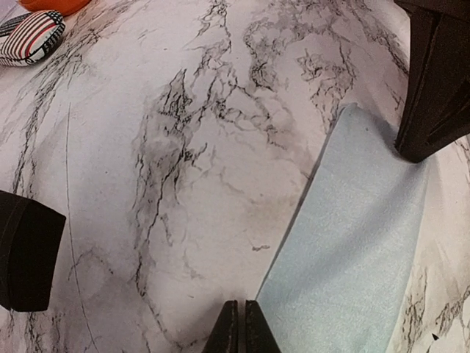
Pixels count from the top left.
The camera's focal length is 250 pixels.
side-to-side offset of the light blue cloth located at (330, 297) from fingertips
Right 0.039 m

